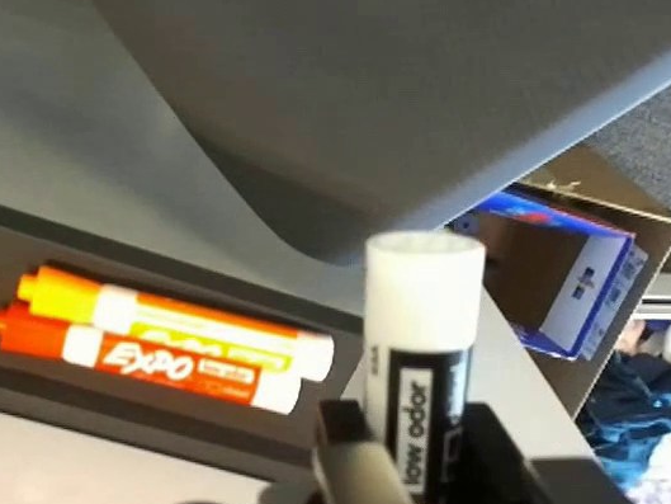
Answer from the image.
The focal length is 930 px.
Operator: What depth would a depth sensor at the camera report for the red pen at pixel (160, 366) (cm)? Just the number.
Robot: 35
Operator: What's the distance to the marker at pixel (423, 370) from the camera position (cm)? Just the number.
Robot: 15
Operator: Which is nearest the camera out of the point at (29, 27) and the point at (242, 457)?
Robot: point at (242, 457)
